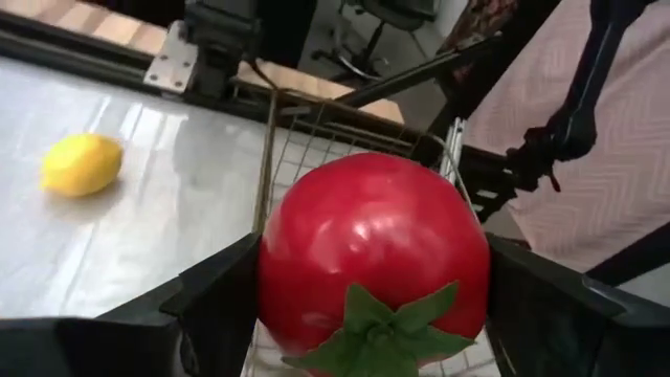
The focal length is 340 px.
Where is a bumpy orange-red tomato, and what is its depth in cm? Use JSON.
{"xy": [373, 226], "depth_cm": 8.2}
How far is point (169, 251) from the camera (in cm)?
31.9
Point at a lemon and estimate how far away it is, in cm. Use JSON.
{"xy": [82, 158], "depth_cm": 30.1}
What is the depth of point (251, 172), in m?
0.426
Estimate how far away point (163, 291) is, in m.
0.068
